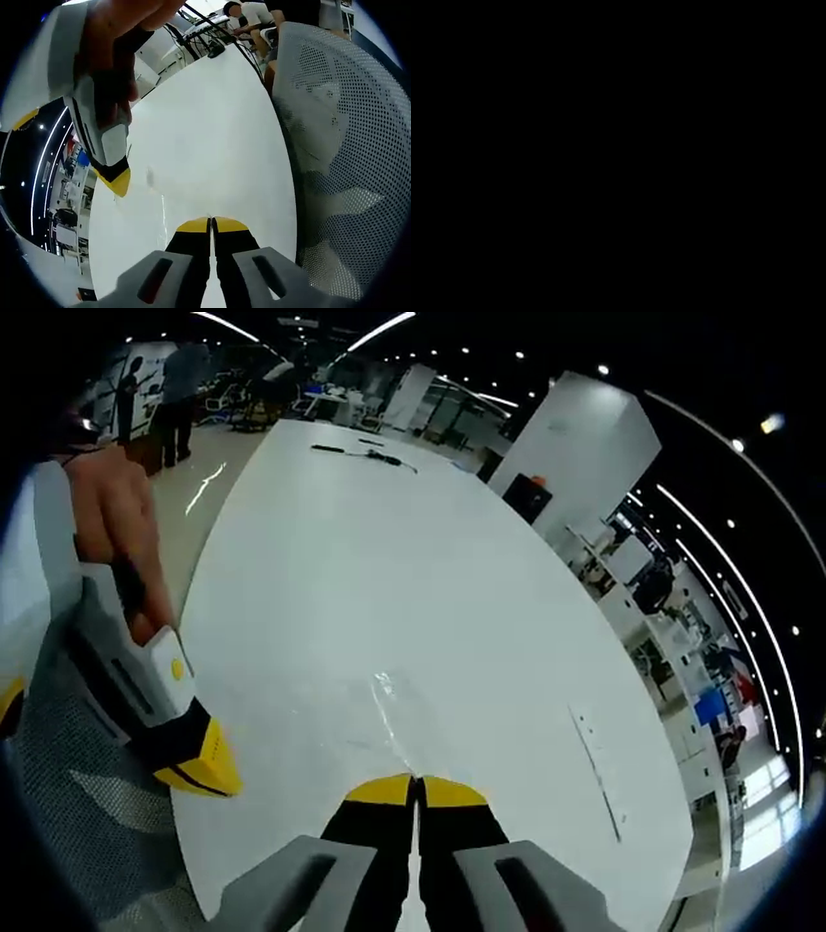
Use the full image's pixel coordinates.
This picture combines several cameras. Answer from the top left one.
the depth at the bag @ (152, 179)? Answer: It's about 0.362m away.
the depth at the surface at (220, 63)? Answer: It's about 0.452m away.
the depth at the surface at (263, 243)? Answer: It's about 0.157m away.
